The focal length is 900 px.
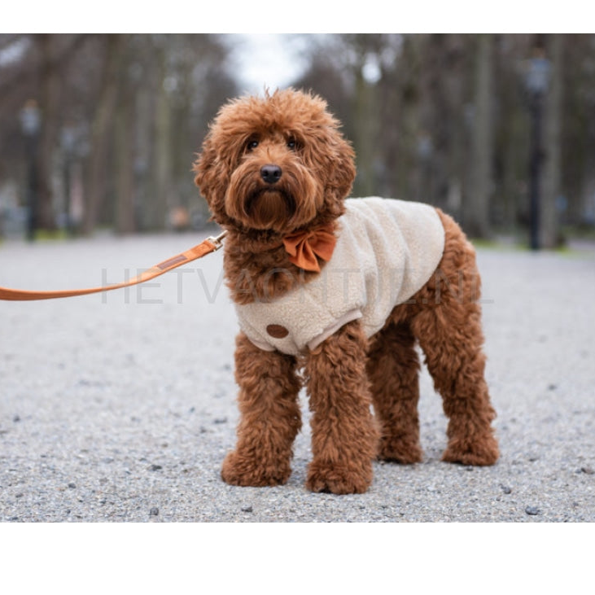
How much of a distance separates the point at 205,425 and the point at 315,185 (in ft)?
7.73

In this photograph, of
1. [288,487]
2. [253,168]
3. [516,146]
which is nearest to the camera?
[253,168]

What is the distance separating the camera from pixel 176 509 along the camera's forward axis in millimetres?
3807

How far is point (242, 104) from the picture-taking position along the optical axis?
3710 mm

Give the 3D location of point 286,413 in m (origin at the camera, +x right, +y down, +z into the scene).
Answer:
(-0.05, 0.52, 4.06)

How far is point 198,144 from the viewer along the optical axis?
4079cm

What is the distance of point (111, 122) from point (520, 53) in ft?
47.6

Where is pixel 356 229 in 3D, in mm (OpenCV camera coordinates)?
(266, -311, 4100)

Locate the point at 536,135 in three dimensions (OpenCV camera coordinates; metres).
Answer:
(5.48, -3.71, 20.60)

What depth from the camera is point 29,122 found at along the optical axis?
2660 cm

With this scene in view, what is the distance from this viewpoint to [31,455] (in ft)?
15.6

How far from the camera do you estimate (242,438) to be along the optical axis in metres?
4.09

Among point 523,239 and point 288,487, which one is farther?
point 523,239

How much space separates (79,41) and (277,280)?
83.7 feet

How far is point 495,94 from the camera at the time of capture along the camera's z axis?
109 feet

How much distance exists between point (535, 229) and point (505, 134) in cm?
1454

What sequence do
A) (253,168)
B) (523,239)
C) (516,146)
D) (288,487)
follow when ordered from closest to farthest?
(253,168), (288,487), (523,239), (516,146)

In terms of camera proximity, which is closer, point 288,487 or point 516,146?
point 288,487

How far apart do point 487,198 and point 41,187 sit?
13932 mm

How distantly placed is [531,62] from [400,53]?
9.01m

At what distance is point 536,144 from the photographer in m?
20.6

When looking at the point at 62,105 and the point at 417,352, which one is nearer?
the point at 417,352

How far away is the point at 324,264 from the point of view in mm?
3848
